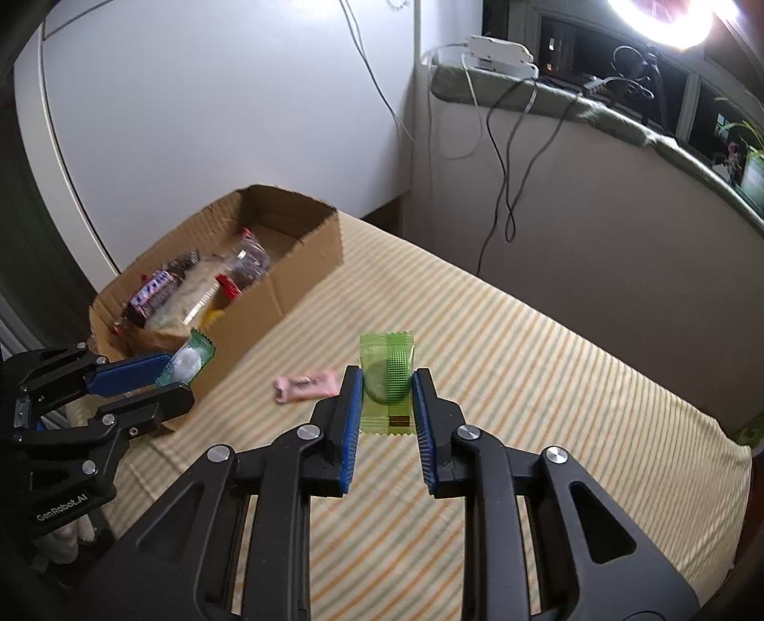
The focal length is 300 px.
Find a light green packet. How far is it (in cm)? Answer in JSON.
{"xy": [386, 354], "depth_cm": 12.5}
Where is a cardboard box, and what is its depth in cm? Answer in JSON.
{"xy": [298, 229], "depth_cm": 33.4}
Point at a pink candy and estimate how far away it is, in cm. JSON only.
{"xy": [319, 384], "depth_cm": 21.8}
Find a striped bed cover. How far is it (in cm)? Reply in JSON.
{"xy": [386, 546], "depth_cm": 14.0}
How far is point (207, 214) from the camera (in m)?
0.31
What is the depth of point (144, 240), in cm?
28.1
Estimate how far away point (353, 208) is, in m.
0.58
